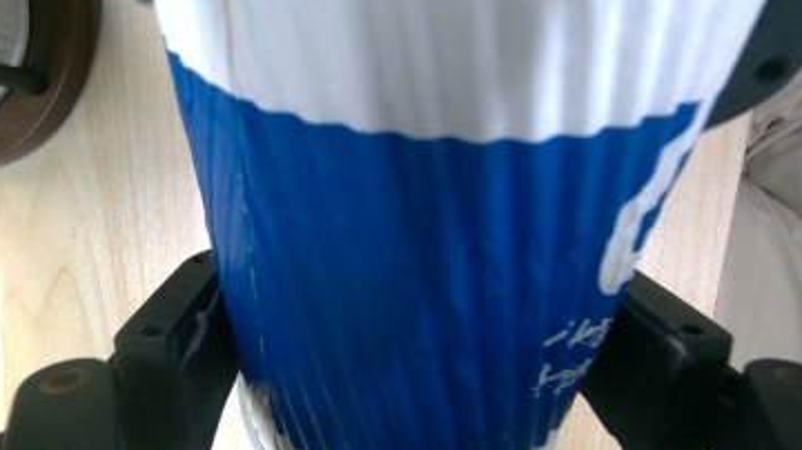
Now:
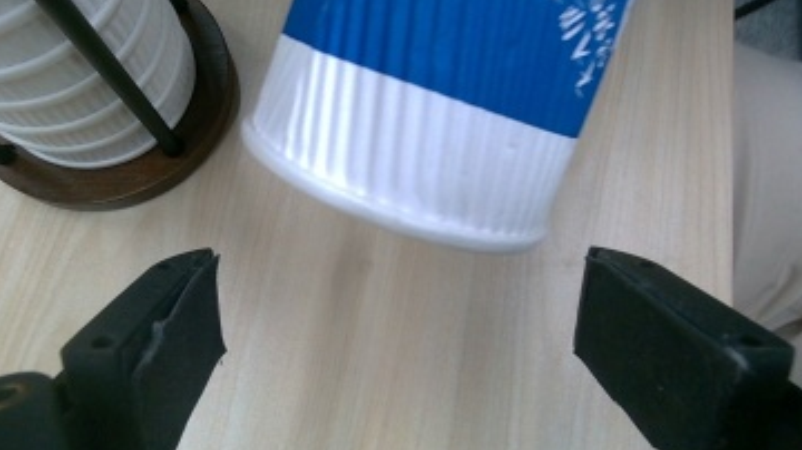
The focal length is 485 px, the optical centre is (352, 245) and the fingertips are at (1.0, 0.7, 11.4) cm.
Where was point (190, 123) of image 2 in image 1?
[44, 46]
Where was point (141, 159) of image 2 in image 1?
[5, 105]
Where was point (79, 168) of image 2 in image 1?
out of view
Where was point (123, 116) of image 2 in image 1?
out of view
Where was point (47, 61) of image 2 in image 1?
out of view
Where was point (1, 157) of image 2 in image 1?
out of view
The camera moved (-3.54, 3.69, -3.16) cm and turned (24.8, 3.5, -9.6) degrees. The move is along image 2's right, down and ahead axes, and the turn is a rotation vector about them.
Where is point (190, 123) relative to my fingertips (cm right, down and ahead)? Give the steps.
Same point in image 1: (44, 46)
Lens distortion: small
With the camera's turn undone = (44, 46) rotated by (-24.8, -3.5, 9.6) degrees = (52, 215)
Parallax in x = 52 − 190 = -138 px
Pixels from centre = 52 − 352 = -300 px
Depth = (focal length × move right − pixels from centre × move ahead) ÷ parallax = (485 × (-3.54) − (-300) × (-3.16)) ÷ (-138) = (-1716.9 − 948) ÷ (-138) = -2664.9 ÷ (-138) = 19.3 cm
Right of the camera = (x − centre x) × depth ÷ focal length = (190 − 352) × 19.3 ÷ 485 = -6.4 cm
Down from the camera = (y − centre y) × depth ÷ focal length = (123 − 245) × 19.3 ÷ 485 = -4.9 cm
From the fingertips = (right, down, depth) − fingertips = (-6.4, -4.9, 19.3) − (1.0, 0.7, 11.4) = (-7.4, -5.6, 7.9) cm
Between the fingers? no
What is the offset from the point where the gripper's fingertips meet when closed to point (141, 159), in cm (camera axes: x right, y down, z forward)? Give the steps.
Same point in image 1: (5, 105)
Lens distortion: small
With the camera's turn undone = (5, 105) rotated by (-24.8, -3.5, 9.6) degrees = (-10, 259)
Parallax in x = -10 − 141 = -151 px
Pixels from centre = -10 − 352 = -362 px
Depth = (focal length × move right − pixels from centre × move ahead) ÷ parallax = (485 × (-3.54) − (-362) × (-3.16)) ÷ (-151) = (-1716.9 − 1143.92) ÷ (-151) = -2860.82 ÷ (-151) = 18.9 cm
Right of the camera = (x − centre x) × depth ÷ focal length = (141 − 352) × 18.9 ÷ 485 = -8.2 cm
Down from the camera = (y − centre y) × depth ÷ focal length = (159 − 245) × 18.9 ÷ 485 = -3.4 cm
From the fingertips = (right, down, depth) − fingertips = (-8.2, -3.4, 18.9) − (1.0, 0.7, 11.4) = (-9.2, -4.1, 7.5) cm
Between the fingers? no
